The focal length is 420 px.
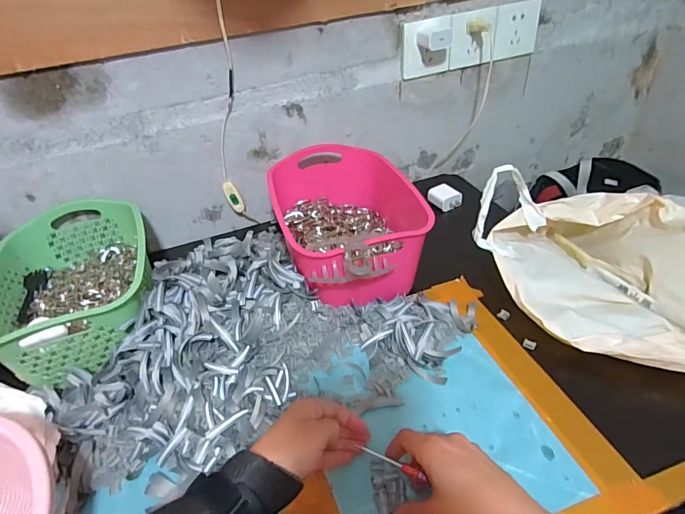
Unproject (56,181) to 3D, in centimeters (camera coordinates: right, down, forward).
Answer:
(-43.1, -11.4, 61.3)

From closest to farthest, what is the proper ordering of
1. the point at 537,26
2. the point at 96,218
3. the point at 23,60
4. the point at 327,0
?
1. the point at 23,60
2. the point at 327,0
3. the point at 96,218
4. the point at 537,26

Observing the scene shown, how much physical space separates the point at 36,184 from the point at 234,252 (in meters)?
0.316

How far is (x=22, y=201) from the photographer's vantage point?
61.1 centimetres

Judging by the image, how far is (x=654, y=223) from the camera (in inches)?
22.97

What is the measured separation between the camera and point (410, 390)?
0.482 meters

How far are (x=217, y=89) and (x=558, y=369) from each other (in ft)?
1.935

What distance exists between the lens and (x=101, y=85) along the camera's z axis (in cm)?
55.5

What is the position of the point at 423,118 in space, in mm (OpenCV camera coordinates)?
(149, -259, 782)

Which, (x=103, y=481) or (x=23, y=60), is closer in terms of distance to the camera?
(x=103, y=481)

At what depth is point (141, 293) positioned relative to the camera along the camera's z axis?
19.62 inches

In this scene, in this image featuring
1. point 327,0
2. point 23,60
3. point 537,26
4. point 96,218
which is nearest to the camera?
point 23,60

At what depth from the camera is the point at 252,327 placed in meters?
0.521

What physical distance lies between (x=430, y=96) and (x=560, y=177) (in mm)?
426

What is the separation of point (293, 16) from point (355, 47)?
0.374 ft

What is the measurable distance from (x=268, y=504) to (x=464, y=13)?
72.6 centimetres

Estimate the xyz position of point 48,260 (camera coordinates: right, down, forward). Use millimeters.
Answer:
(-455, 5, 632)

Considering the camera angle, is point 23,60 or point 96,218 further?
point 96,218

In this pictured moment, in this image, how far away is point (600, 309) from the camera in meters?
0.586

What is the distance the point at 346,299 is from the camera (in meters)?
0.547

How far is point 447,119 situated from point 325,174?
0.893ft

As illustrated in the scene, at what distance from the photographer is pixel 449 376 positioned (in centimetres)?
49.3

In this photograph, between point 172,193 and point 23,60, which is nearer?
point 23,60
